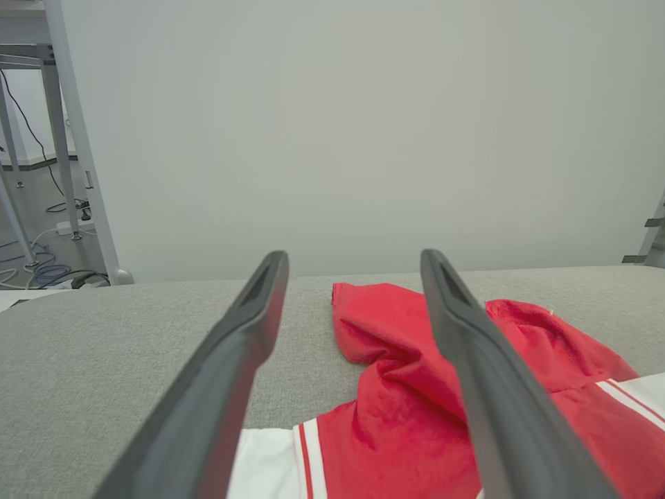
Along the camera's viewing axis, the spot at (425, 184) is 66.0 cm out.
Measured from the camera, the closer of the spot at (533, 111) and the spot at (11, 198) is the spot at (533, 111).
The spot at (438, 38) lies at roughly 54.6 cm from the camera.
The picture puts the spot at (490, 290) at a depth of 45.8 cm.
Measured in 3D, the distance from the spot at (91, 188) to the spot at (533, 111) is 84.7 cm.
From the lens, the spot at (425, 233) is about 70.8 cm away.
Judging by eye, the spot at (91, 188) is 64.2 cm from the camera.
